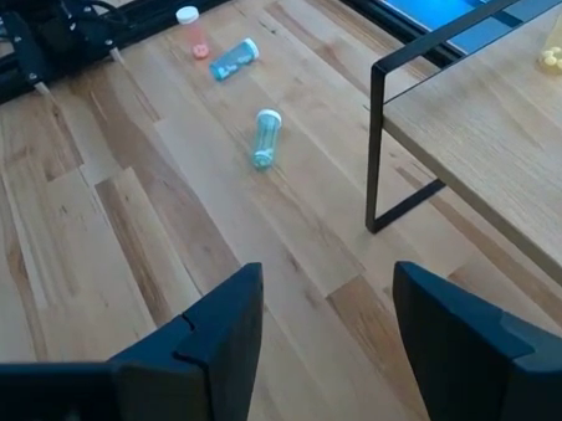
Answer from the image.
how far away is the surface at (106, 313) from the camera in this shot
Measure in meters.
0.358
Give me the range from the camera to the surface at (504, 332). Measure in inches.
2.6
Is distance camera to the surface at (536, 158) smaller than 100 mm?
no
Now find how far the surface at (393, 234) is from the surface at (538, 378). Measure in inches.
12.5
